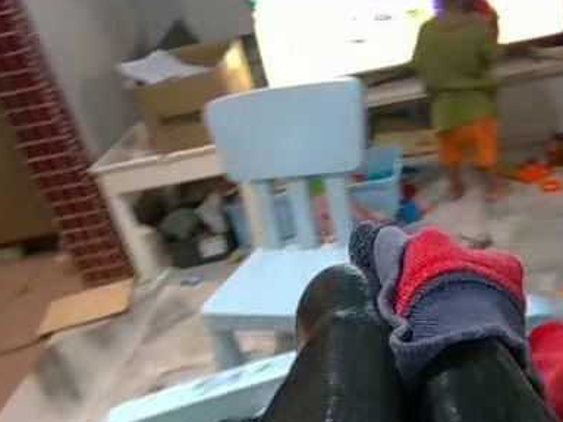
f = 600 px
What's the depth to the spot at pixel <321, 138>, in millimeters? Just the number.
1157

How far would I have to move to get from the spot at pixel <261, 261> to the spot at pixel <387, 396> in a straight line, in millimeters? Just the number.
1175

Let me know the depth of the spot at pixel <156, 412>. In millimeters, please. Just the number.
384

